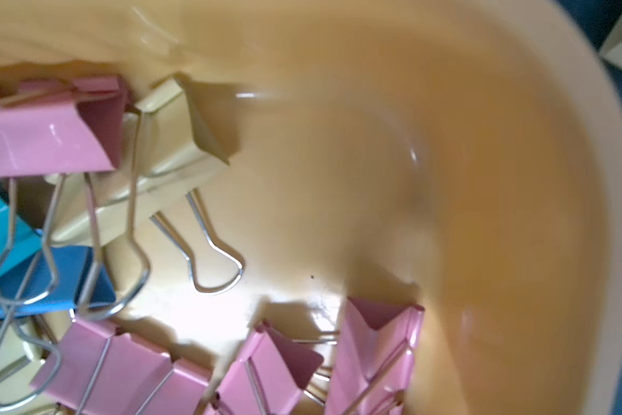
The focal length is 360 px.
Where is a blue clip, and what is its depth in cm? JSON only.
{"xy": [74, 257], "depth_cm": 11.5}
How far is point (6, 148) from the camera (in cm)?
9.6
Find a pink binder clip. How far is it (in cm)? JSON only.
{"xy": [374, 367], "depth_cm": 12.0}
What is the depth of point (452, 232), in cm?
11.5
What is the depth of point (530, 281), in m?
0.08
